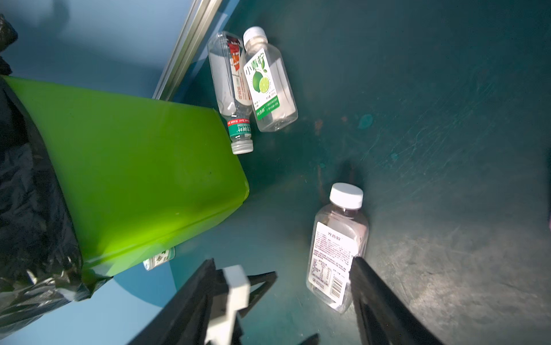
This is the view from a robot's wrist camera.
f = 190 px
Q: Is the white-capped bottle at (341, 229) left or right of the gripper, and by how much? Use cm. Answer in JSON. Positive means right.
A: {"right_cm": 8.5}
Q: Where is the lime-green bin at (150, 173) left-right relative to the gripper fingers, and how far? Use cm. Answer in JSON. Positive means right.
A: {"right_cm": -18.9}
